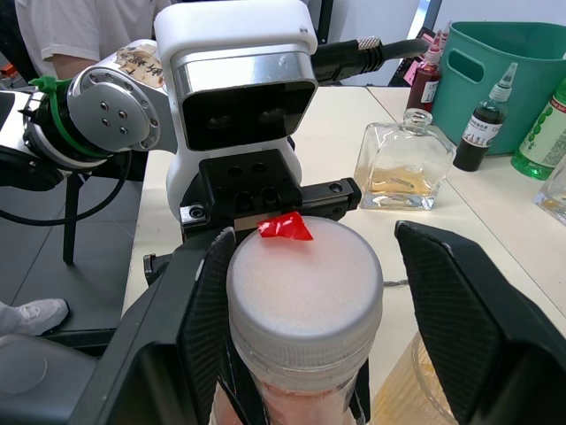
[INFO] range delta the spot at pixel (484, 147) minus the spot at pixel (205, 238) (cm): 36.7
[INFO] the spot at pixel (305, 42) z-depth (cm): 9.8
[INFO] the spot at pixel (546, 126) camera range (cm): 45.3
